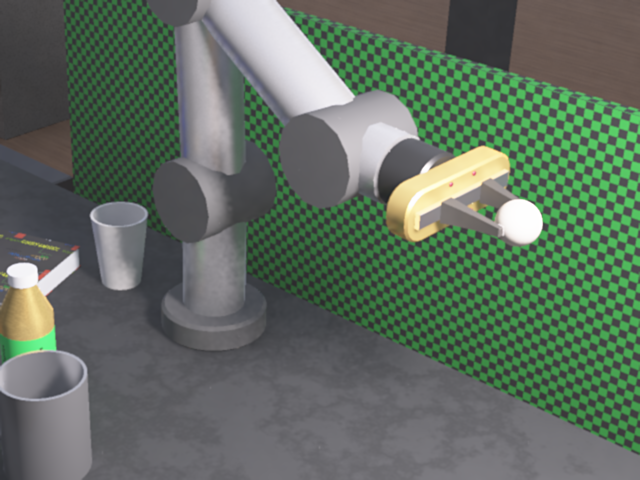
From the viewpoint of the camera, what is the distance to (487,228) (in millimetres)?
1070

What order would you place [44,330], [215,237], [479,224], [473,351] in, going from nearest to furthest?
[479,224], [44,330], [215,237], [473,351]

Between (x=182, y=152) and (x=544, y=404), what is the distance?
0.594m

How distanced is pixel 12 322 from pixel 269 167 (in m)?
0.347

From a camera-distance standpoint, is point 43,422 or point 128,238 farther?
point 128,238

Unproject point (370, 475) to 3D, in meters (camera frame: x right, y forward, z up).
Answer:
(0.052, 1.219, -0.244)

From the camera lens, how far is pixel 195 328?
139.6 centimetres

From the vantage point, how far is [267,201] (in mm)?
1383

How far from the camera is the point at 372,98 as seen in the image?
120.7 centimetres

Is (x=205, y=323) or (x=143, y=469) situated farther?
(x=205, y=323)

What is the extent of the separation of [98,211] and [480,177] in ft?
1.930

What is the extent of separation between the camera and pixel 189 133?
51.91 inches

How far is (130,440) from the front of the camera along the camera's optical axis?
49.30 inches

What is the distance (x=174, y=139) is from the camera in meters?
1.859

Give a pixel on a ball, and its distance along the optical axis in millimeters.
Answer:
(519,222), 1059 millimeters

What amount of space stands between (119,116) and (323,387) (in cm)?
75.9

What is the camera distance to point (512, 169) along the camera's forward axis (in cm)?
146.6

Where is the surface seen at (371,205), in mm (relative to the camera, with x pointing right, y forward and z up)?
(72, 1637, 48)
